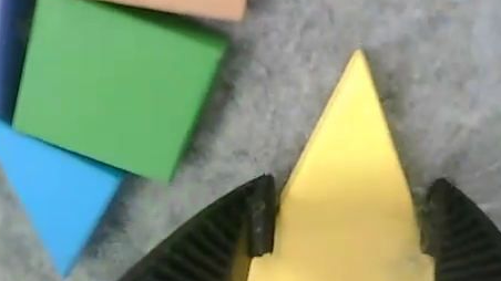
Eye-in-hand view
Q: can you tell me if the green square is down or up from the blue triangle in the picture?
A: up
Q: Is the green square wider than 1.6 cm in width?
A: yes
